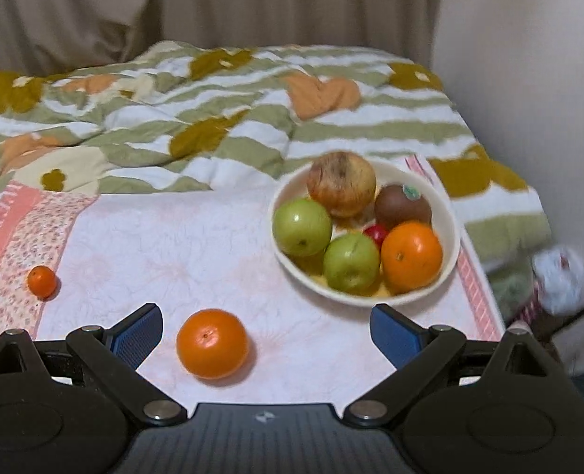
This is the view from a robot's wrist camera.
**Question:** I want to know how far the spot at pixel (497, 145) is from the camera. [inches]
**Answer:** 36.7 inches.

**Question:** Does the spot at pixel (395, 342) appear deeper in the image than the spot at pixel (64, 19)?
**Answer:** No.

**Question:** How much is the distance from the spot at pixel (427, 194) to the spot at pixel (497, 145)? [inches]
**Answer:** 30.1 inches.

